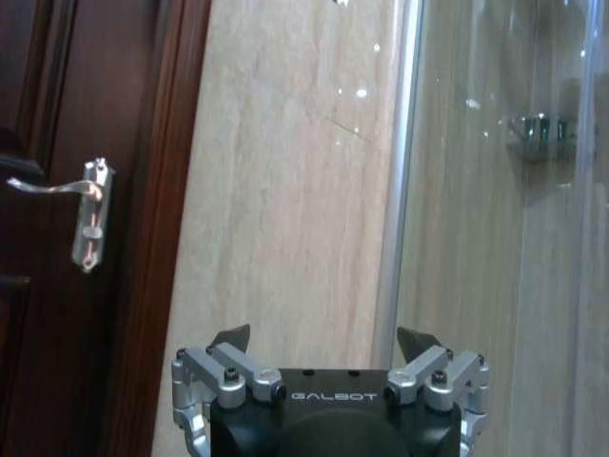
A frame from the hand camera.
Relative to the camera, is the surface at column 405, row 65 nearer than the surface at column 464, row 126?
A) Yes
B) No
A
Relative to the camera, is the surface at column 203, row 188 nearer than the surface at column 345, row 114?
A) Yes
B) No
A
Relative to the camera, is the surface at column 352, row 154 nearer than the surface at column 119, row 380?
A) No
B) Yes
A
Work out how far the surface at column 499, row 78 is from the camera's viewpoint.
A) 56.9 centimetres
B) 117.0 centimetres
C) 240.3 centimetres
B
